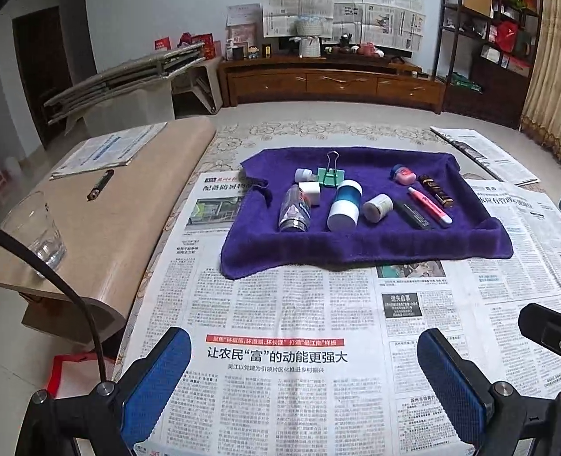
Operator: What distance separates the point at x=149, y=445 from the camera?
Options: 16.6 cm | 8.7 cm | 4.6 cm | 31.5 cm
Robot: 16.6 cm
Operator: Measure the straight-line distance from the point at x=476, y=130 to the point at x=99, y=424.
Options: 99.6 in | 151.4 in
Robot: 99.6 in
